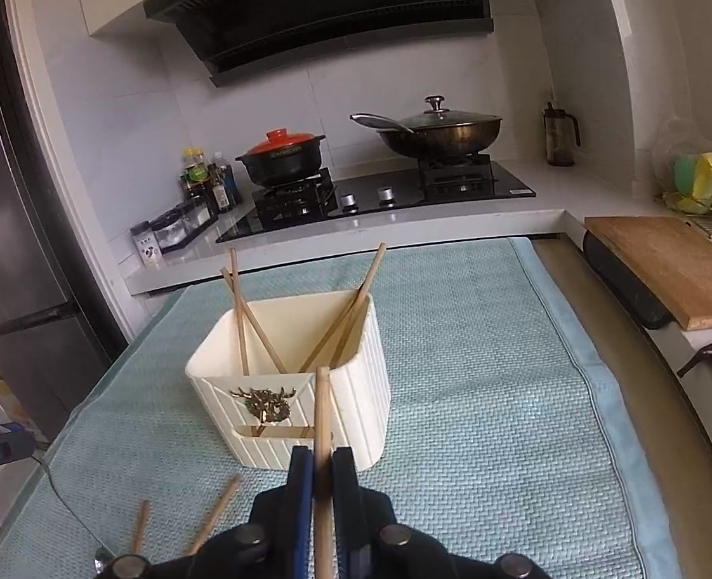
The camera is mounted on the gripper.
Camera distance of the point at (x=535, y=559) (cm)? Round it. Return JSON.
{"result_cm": 22}
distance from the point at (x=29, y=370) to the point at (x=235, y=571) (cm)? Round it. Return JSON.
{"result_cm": 161}
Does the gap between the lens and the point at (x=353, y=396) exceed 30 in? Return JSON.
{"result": false}
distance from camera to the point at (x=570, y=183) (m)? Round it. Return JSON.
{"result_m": 0.85}
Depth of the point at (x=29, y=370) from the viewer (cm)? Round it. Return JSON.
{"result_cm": 108}
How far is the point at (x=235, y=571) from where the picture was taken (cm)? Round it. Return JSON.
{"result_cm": 5}
